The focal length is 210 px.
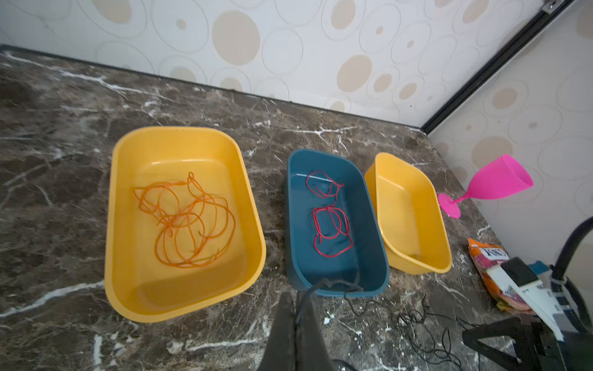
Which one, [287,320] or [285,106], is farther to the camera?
[285,106]

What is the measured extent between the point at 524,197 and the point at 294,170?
0.684 metres

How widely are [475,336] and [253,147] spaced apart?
0.487 meters

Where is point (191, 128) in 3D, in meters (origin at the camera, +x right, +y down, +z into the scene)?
(-0.161, -0.083, 0.329)

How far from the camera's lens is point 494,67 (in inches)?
25.27

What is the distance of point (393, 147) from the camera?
648mm

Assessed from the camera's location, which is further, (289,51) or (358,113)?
(358,113)

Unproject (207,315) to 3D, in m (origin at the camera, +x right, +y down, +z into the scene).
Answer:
(-0.111, 0.156, 0.266)

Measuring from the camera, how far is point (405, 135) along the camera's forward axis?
0.721 meters

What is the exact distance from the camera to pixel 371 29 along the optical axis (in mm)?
512

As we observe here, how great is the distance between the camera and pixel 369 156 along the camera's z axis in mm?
576

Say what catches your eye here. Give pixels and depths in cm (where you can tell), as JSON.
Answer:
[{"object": "red cable", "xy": [330, 209]}, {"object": "orange cable", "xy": [179, 221]}, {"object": "blue tray", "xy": [359, 266], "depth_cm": 37.0}]

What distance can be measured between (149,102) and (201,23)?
0.610ft

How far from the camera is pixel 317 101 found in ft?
2.119

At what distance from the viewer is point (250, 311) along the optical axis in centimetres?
28.5

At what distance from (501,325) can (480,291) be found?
0.186 meters

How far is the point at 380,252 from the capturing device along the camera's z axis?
0.337m

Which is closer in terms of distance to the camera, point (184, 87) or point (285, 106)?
point (184, 87)
